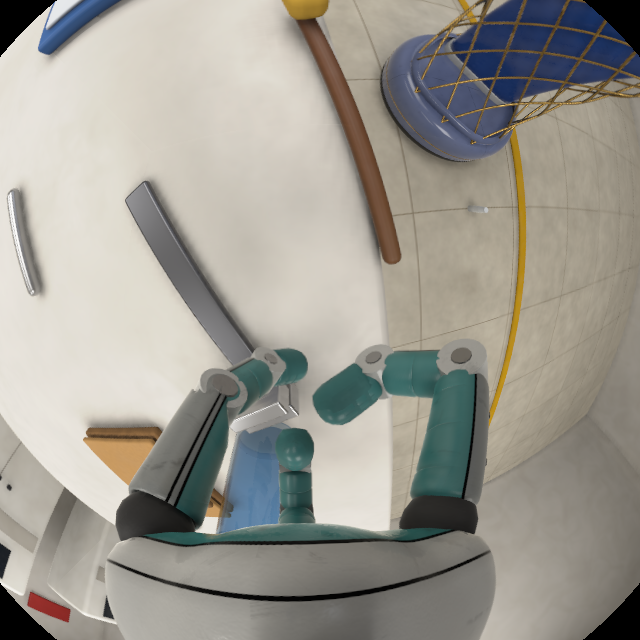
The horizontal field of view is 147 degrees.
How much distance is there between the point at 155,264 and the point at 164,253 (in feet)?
0.062

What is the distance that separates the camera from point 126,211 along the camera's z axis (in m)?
0.141

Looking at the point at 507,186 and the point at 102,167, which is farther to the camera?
the point at 507,186

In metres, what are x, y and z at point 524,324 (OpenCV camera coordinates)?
(1.285, 0.028, 1.201)

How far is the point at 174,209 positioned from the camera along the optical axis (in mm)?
147

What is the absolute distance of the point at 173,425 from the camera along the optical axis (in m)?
0.056

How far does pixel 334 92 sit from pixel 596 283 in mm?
2555

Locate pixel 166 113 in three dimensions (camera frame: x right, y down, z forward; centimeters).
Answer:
(-11.3, -15.2, 11.3)

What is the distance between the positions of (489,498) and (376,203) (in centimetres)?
365.6

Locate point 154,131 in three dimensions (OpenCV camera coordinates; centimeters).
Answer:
(-12.2, -13.9, 11.8)

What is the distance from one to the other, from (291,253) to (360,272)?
0.172 ft

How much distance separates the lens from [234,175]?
0.471ft

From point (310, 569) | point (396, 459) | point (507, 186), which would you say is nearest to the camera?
point (310, 569)

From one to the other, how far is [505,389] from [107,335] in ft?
6.784

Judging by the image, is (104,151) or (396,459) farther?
(396,459)

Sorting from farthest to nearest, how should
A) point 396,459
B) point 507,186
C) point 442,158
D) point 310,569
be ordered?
1. point 396,459
2. point 507,186
3. point 442,158
4. point 310,569

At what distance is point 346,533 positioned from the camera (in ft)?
0.083

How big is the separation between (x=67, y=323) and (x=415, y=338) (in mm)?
1224

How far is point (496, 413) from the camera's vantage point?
1546 mm

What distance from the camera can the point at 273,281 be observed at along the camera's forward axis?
7.03 inches

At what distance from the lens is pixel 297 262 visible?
174 mm

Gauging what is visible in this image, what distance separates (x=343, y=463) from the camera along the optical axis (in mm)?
284
